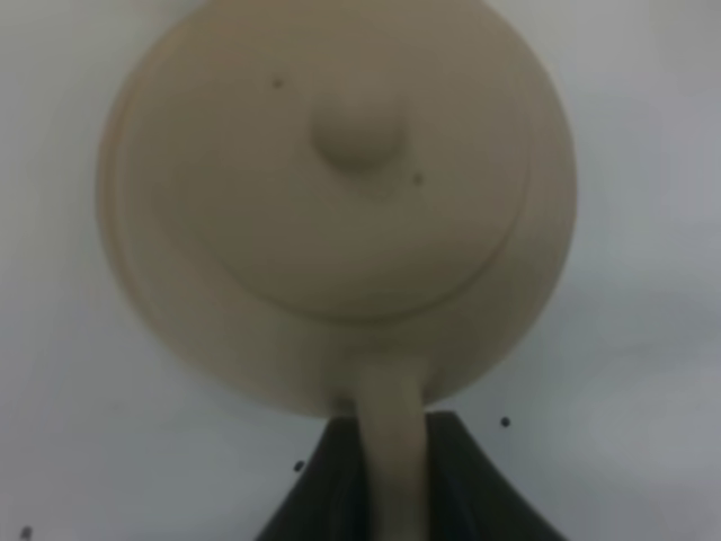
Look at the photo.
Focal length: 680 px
### How far from the camera would you say pixel (671, 214) is? Answer in a sentence.
The camera is 23.6 cm from pixel (671, 214).

### Work out how far the round beige-tan ceramic teapot @ (337, 213) is from the camera's viewpoint. Answer in a sentence.
I'd estimate 18.6 cm.

### Pixel (162, 83) is it farther from camera than pixel (671, 340)? Return a boolean.
False

### Depth reading at pixel (573, 27)? Tell me briefly.
22.6 cm.

### Measure how much further back pixel (213, 515) is relative to pixel (339, 522). Answer in a sentence.
It's 10.9 cm farther away.

